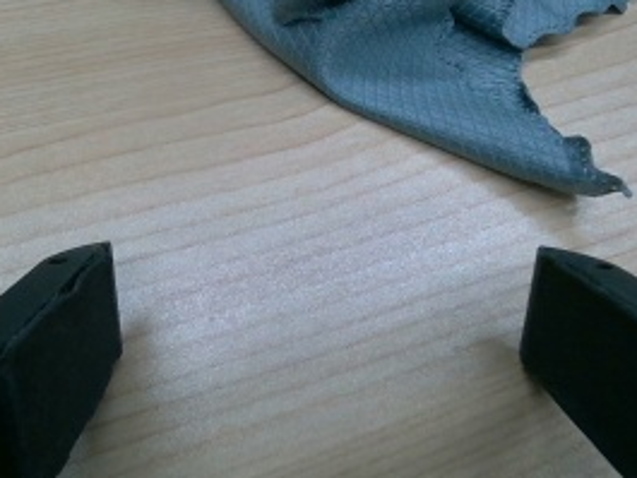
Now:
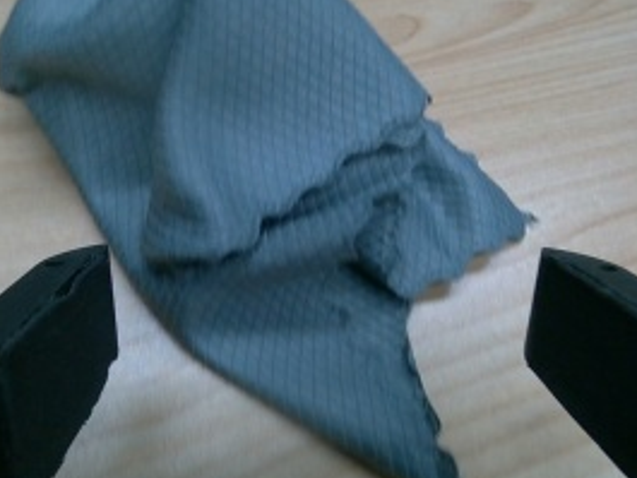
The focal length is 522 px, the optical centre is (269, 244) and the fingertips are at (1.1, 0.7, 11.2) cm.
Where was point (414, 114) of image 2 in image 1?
out of view
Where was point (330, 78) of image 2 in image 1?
out of view
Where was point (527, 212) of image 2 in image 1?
out of view
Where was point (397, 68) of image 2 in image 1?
out of view
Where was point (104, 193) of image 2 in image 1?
out of view
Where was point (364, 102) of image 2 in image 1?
out of view
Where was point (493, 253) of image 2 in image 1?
[599, 22]
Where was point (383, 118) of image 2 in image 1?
out of view
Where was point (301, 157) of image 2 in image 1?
out of view
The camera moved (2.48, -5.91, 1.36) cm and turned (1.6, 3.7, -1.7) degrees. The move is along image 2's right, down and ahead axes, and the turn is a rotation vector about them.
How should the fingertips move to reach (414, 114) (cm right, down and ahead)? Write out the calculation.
In image 1: out of view, so can't triangulate
Depth by eye ~ 12.8 cm
Right of the camera = (x - centre x) * depth / focal length = (414 - 269) * 12.8 / 522 = 3.6 cm
Down from the camera = (y - centre y) * depth / focal length = (114 - 244) * 12.8 / 522 = -3.2 cm
Offset = (right, down, depth) - fingertips = (3.6, -3.2, 12.8) - (1.1, 0.7, 11.2) = (2.5, -3.9, 1.6) cm
Between the fingers? no
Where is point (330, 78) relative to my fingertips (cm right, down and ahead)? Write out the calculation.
In image 1: out of view, so can't triangulate
Depth by eye ~ 11.9 cm
Right of the camera = (x - centre x) * depth / focal length = (330 - 269) * 11.9 / 522 = 1.4 cm
Down from the camera = (y - centre y) * depth / focal length = (78 - 244) * 11.9 / 522 = -3.8 cm
Offset = (right, down, depth) - fingertips = (1.4, -3.8, 11.9) - (1.1, 0.7, 11.2) = (0.3, -4.5, 0.7) cm
Between the fingers? no
